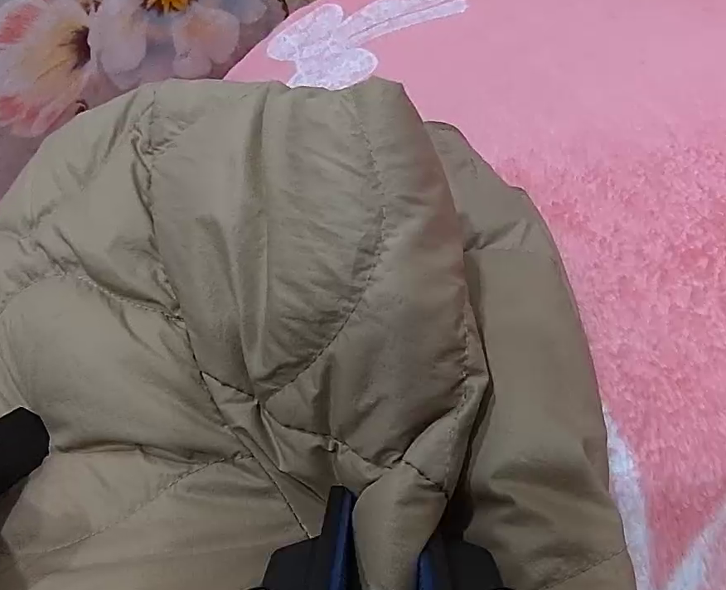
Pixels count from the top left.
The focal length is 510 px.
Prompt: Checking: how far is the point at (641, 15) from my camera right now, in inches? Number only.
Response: 11.0

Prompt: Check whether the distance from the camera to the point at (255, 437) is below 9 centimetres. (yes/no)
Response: No

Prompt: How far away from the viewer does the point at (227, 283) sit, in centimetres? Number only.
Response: 12.0

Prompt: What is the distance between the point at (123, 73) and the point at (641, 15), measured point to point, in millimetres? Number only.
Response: 563

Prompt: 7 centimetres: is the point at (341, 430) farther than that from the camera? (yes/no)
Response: Yes

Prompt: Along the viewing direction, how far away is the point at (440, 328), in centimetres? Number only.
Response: 10.3

